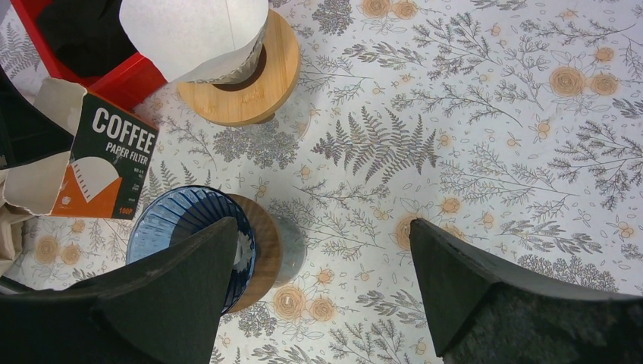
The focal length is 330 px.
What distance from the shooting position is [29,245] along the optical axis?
1.524ft

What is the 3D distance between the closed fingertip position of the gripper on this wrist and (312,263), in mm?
266

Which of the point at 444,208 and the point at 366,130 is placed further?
the point at 366,130

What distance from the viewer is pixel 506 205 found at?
38.2 cm

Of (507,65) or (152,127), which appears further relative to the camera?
(152,127)

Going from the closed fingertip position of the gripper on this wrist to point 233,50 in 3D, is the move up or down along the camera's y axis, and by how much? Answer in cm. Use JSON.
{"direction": "up", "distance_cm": 10.8}

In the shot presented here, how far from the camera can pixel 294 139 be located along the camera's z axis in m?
0.433

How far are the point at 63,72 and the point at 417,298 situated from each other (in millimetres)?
526

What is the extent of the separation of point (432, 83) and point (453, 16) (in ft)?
0.328

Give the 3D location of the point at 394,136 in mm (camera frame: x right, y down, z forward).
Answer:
(89, -62, 415)

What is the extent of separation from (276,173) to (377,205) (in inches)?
5.40

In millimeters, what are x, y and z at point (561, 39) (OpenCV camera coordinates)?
(297, -183, 406)

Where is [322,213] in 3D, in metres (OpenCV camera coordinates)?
(-0.002, 0.035, 0.412)

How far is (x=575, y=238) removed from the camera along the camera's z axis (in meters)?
0.366

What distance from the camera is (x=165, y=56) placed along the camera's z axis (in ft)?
0.717

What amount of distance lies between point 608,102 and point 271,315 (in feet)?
1.567

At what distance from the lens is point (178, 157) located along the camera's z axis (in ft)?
1.488

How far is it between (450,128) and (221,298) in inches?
14.20

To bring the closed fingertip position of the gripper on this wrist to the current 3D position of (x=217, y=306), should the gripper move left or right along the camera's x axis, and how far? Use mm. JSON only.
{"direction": "left", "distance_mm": 39}

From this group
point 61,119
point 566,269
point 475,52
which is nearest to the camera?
point 61,119

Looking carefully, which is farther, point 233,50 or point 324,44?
point 324,44

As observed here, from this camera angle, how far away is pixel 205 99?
298mm

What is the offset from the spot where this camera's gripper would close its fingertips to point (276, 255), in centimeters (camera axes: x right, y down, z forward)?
(-3.8, 3.9, 11.7)

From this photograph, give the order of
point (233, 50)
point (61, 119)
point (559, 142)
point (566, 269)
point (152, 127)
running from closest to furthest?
1. point (233, 50)
2. point (61, 119)
3. point (566, 269)
4. point (559, 142)
5. point (152, 127)

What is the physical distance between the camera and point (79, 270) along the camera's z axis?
0.447 m

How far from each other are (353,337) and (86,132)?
37.1 cm

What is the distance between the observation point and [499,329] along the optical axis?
0.073 metres
